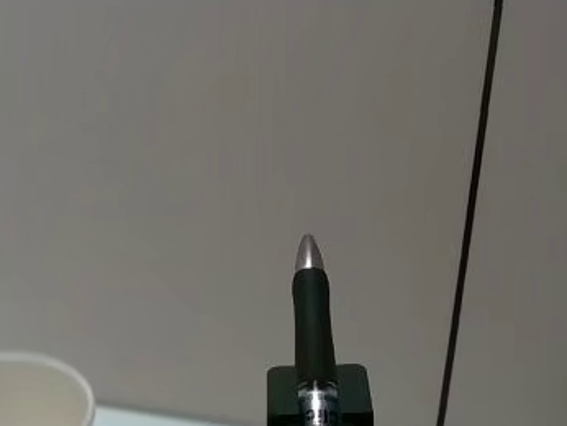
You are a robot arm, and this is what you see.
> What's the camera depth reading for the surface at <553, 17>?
Roughly 29.7 centimetres.
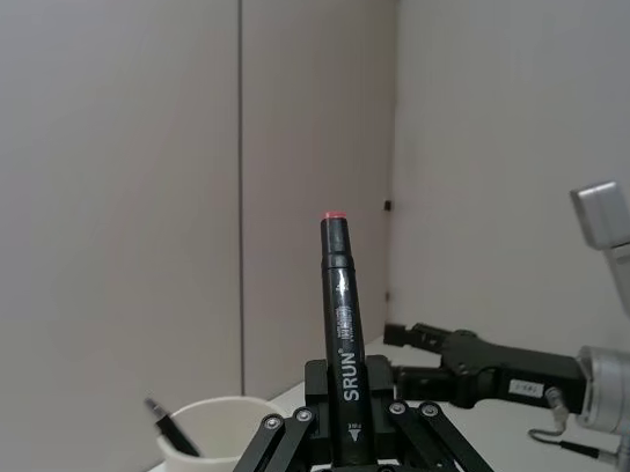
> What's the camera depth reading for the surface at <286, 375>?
Roughly 64.1 centimetres.
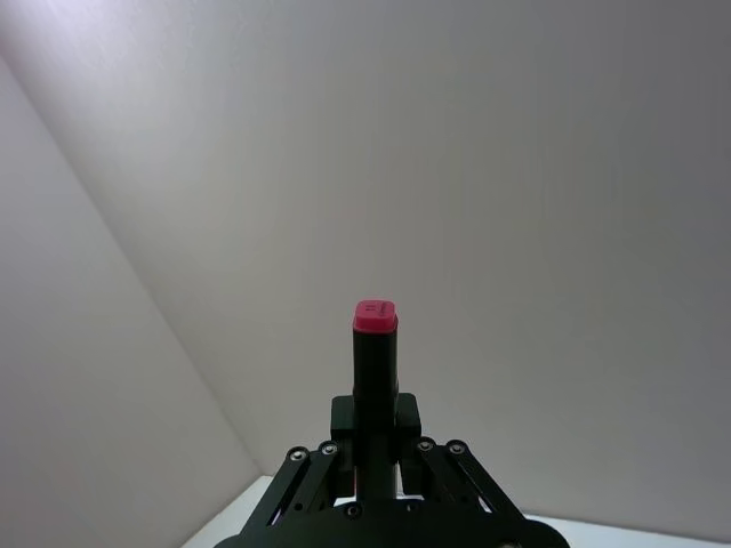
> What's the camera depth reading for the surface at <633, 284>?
Roughly 27.7 centimetres.
